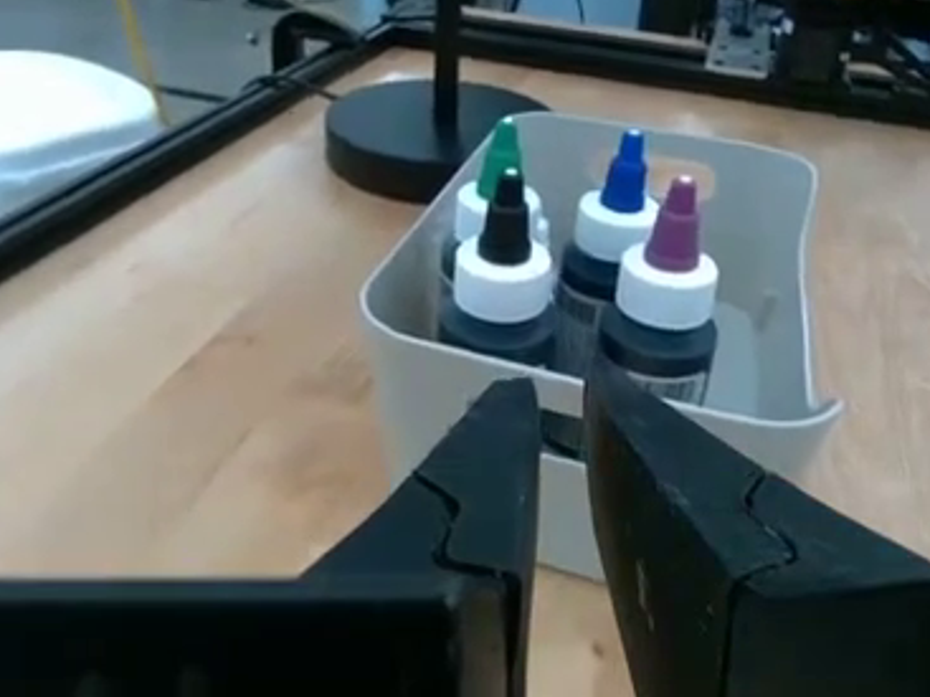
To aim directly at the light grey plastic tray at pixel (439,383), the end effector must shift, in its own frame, down.
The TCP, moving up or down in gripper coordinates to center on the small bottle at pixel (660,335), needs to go 5 cm down.
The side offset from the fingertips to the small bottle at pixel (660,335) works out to 4 cm to the right.
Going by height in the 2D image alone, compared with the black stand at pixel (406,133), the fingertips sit lower.
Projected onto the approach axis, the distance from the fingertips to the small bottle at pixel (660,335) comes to 11 cm.
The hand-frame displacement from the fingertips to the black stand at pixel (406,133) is 6 cm to the left, 5 cm down and 40 cm forward.
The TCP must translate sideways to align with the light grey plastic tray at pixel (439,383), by 2 cm to the left.
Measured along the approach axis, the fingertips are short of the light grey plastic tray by 11 cm.
